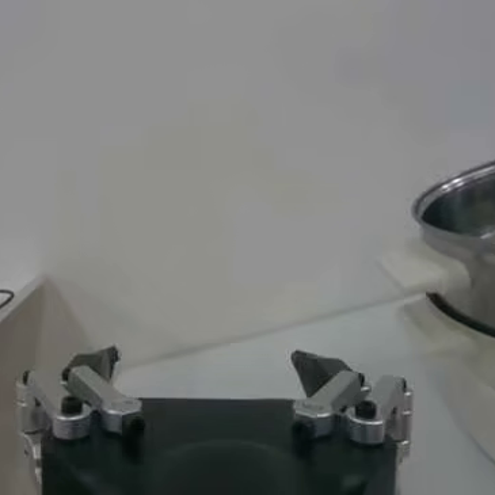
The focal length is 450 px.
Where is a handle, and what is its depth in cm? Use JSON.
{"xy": [423, 270], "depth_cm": 33.6}
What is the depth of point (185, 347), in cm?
75.4
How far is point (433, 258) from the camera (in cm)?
34.3
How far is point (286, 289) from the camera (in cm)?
71.1
